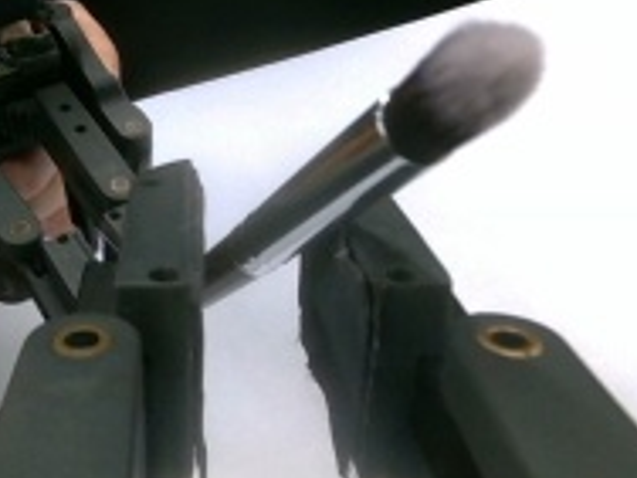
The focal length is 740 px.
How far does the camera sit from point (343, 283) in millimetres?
77

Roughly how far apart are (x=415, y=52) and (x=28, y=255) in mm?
395

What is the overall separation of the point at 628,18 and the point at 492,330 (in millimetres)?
484

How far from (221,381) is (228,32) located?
59.7 cm

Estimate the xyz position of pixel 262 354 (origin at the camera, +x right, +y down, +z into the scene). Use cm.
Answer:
(-2.4, 4.6, 30.3)

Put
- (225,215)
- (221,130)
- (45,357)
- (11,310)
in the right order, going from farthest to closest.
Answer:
(221,130)
(225,215)
(11,310)
(45,357)

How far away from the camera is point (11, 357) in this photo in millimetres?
319

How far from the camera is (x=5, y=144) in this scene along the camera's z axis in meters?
0.201

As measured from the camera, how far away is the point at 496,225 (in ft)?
1.147

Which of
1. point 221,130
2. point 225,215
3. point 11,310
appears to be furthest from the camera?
point 221,130

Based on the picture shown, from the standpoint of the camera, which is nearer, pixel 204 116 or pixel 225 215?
pixel 225 215

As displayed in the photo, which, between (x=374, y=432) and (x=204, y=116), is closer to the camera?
(x=374, y=432)

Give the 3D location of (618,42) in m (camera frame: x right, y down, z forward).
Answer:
(0.178, -0.120, 0.474)

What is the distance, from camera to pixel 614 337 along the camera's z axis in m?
0.289

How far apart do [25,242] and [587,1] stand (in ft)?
1.554

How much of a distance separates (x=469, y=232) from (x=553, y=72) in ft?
0.526

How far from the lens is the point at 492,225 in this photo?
0.350 metres

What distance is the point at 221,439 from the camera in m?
0.272

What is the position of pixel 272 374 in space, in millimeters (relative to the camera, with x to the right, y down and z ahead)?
(-19, 52, 293)

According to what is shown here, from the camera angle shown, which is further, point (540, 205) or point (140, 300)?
point (540, 205)

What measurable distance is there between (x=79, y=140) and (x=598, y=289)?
213mm

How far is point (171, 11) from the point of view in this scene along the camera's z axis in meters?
0.780

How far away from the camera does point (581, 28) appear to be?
499 millimetres
